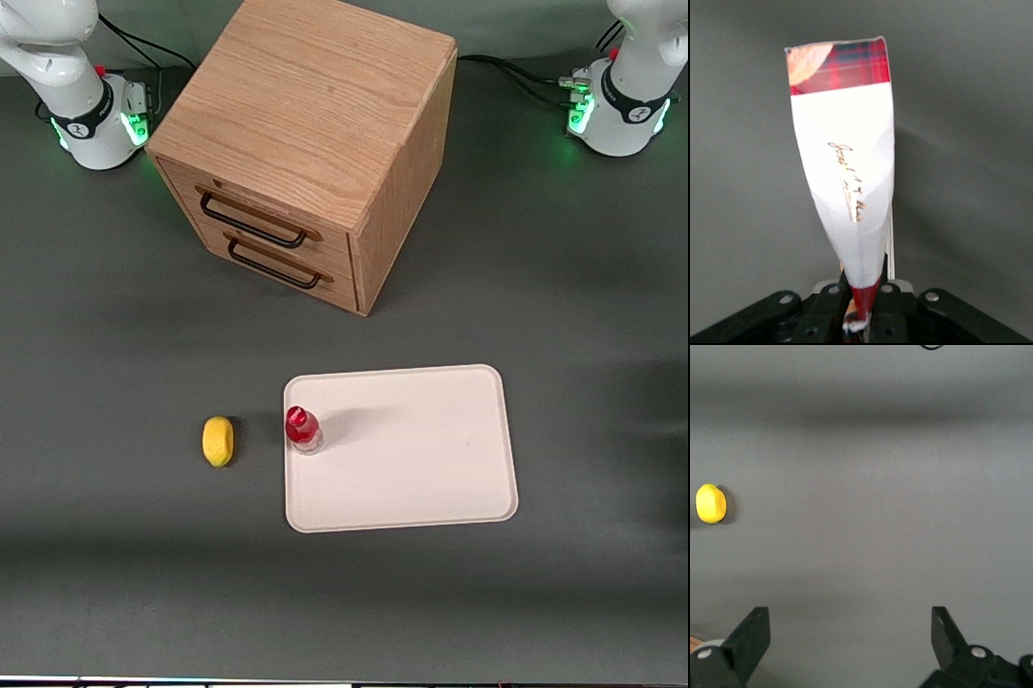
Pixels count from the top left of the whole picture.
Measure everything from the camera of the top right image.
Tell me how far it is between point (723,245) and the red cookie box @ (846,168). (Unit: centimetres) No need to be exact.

21 cm

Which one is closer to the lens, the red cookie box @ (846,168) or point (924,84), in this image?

The red cookie box @ (846,168)

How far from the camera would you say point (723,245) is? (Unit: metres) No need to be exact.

0.27 m

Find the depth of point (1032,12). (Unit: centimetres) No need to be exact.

23 cm

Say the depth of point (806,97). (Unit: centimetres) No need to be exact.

11 cm

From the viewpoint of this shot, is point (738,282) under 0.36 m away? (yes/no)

Yes

